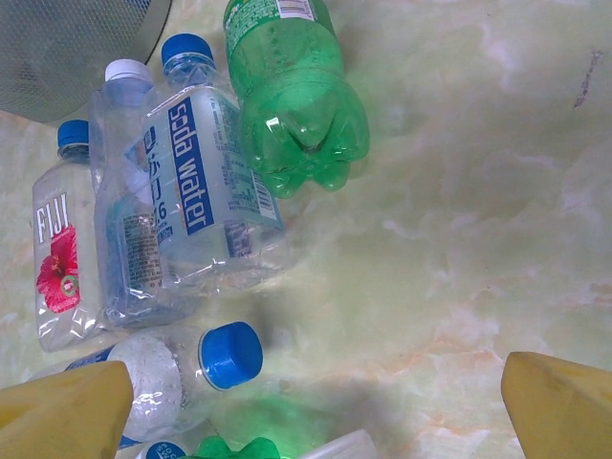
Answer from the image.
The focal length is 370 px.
Would a hand coming straight in from the right edge of the frame pass the blue-capped bottle @ <197, 368>'s horizontal position before reaching the red-flowered Fiji bottle @ <63, 248>'s?
Answer: yes
Suppose each object is pasted where the other one was. Is the blue-capped bottle @ <197, 368> now to the right or left of the red-flowered Fiji bottle @ <63, 248>?
Answer: left
